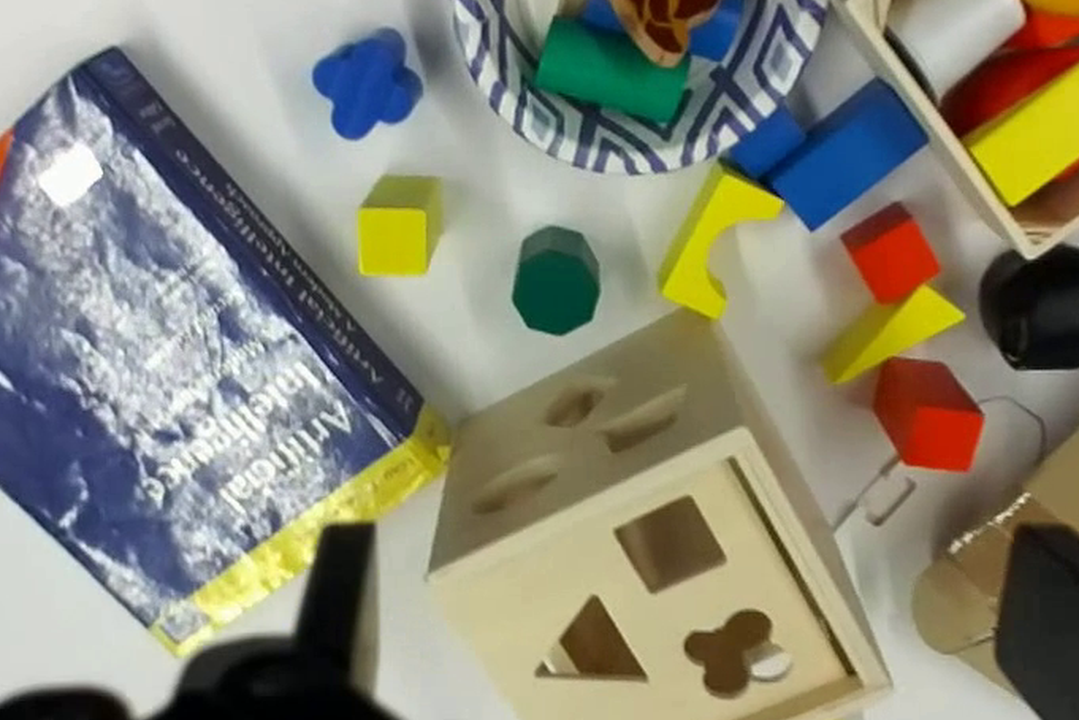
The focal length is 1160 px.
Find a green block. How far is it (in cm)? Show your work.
Pixel: (556, 279)
Edges: (547, 334), (568, 228)
Apparent size = √((568 − 547)² + (334 − 228)²) = 108 px
Actual size ≈ 4.9 cm
Distance = focal length × actual size / apparent size = 1160 × 4.9 / 108 = 52.6 cm
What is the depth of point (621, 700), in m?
0.515
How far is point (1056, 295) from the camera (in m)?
0.502
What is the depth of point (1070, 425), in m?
0.575
